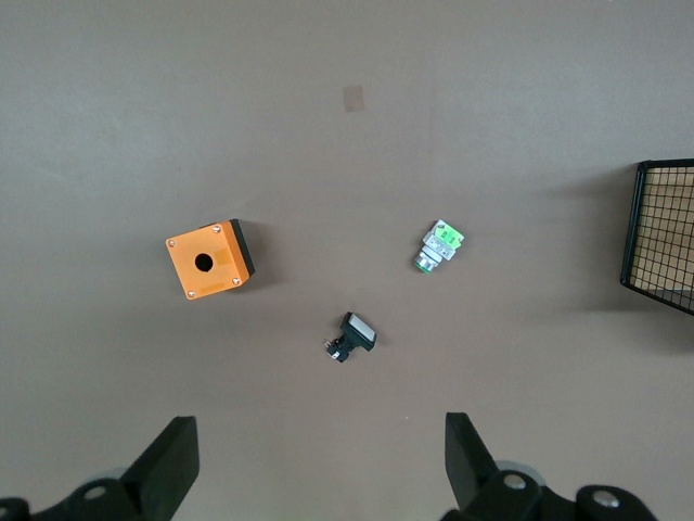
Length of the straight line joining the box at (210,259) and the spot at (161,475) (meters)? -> I get 0.398 m.
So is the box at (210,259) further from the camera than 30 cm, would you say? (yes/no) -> Yes
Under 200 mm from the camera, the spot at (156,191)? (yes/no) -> No
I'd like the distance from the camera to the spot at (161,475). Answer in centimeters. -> Roughly 12.1 cm from the viewpoint.
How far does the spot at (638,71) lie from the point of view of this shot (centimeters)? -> Looks like 48.5 cm.
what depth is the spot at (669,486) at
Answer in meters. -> About 0.605 m.
